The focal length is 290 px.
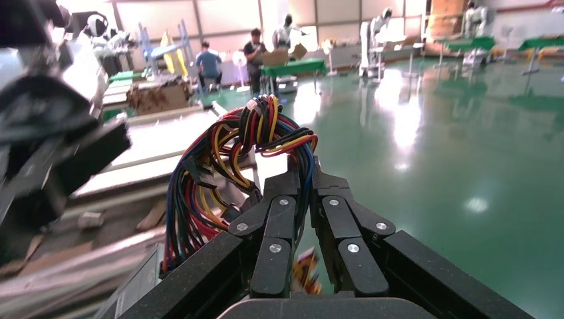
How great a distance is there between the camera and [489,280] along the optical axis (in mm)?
1424

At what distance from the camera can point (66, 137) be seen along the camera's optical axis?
0.209 meters

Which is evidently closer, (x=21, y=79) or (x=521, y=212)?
(x=21, y=79)

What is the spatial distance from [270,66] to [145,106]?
3899mm

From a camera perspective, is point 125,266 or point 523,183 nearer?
point 125,266

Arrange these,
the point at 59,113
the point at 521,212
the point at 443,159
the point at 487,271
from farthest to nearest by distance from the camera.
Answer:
1. the point at 443,159
2. the point at 521,212
3. the point at 487,271
4. the point at 59,113

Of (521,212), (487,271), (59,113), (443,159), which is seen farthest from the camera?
(443,159)

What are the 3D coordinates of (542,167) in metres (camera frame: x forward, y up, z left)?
(2.399, -0.045, -2.155)

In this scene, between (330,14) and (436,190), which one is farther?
(330,14)

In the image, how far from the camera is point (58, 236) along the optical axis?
4.403 feet

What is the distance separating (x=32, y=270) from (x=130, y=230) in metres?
0.362

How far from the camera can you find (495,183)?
7.385 ft

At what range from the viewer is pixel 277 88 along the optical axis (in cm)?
660.4

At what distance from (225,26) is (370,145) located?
19.264ft

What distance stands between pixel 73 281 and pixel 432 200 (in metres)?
2.149

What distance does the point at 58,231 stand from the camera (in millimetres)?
1380

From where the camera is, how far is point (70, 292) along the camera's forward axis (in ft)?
3.318

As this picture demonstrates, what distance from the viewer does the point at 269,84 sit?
6481 millimetres

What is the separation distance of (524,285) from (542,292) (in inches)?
2.49

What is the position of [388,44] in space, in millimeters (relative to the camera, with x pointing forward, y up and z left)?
(7474, 3048, -2686)

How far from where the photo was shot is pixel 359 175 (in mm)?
2583

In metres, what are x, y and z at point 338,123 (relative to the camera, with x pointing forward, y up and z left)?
(3.962, 0.525, -0.734)

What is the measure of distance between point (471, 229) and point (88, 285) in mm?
2016
